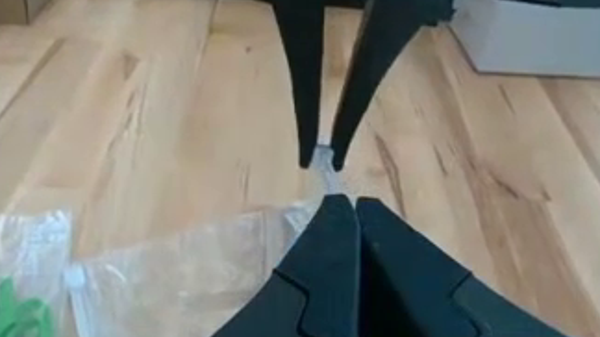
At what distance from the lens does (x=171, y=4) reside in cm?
60.3

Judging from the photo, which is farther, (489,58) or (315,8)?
(489,58)

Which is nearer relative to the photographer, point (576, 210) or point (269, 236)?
point (269, 236)

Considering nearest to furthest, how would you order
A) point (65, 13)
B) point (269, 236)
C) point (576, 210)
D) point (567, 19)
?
point (269, 236)
point (576, 210)
point (567, 19)
point (65, 13)

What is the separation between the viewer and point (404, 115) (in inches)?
19.11

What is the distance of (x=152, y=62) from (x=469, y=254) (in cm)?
30.5

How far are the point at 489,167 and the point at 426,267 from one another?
38.6cm

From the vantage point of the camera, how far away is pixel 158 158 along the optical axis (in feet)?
1.351

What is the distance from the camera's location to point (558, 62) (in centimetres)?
55.2

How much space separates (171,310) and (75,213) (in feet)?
0.314

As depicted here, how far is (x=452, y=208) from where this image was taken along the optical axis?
0.404 metres

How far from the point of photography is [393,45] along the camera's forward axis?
221 millimetres

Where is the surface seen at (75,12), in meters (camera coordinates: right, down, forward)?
(-0.218, -0.152, 0.571)

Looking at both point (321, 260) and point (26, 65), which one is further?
point (26, 65)

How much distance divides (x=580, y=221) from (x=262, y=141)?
8.91 inches

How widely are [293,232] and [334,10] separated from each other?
1.093 ft

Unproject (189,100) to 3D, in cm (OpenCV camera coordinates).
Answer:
(-8.7, -5.4, 47.1)

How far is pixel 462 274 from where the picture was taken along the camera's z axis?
7.6 centimetres

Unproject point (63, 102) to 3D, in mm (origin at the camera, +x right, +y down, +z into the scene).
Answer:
(-179, -50, 451)

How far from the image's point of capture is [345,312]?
6.6cm

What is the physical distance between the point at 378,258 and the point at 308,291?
0.048 ft

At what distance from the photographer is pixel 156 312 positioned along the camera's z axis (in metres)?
0.316

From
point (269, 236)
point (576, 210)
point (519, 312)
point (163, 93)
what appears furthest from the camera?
point (163, 93)
